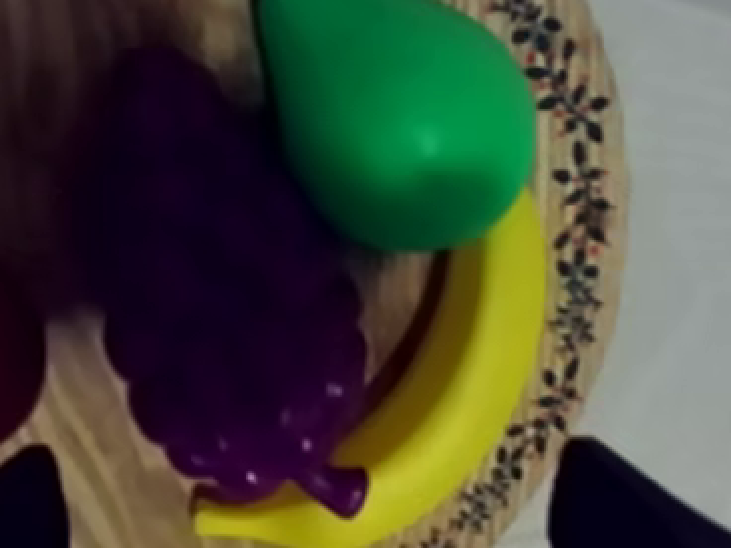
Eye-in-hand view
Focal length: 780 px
Which of pixel (201, 304) or the banana at (475, 398) is the shorter distance from the camera?
Pretty sure it's pixel (201, 304).
Let me know the depth of the grapes at (215, 318).
Approximately 16.0 cm.
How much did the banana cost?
Can't tell from the photo
So how far is the banana at (475, 398) from the pear at (396, 108)?
Straight line: 9.2 cm.
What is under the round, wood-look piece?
A plain whitish surface
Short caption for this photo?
Toy fruit on a decorated plate
